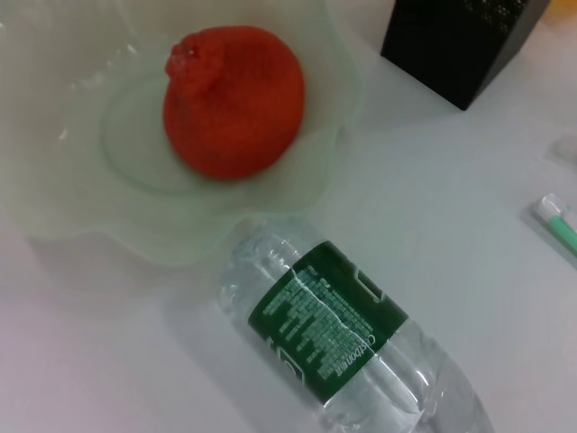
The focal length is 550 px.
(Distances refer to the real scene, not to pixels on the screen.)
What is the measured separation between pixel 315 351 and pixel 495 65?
207 millimetres

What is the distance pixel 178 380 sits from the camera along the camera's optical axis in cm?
29.0

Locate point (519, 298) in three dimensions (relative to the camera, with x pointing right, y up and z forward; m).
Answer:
(0.135, -0.045, 0.316)

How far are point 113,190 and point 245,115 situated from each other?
0.313ft

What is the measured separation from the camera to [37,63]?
1.118 ft

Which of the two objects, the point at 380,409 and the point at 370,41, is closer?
the point at 380,409

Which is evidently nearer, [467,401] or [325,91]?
[467,401]

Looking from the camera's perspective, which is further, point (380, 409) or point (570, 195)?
point (570, 195)

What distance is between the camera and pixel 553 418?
0.952 ft

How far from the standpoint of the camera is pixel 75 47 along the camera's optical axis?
1.154ft

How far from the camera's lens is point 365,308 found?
25.5 centimetres

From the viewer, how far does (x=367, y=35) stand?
0.390m

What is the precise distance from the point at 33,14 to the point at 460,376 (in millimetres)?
310

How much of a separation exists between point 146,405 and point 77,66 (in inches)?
8.50

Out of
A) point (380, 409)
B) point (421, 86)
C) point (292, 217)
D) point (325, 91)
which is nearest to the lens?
point (380, 409)

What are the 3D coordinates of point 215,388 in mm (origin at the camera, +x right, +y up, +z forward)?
(-35, -89, 289)

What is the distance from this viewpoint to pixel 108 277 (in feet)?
1.022

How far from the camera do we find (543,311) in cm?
31.3

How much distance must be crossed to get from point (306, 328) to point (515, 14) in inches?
7.71

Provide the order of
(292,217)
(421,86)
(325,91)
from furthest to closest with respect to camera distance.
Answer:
(421,86)
(325,91)
(292,217)

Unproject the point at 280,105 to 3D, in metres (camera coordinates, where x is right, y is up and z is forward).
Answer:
(-0.001, 0.063, 0.307)

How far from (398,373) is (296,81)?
16.7 centimetres

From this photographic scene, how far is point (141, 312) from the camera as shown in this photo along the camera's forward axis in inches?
11.98
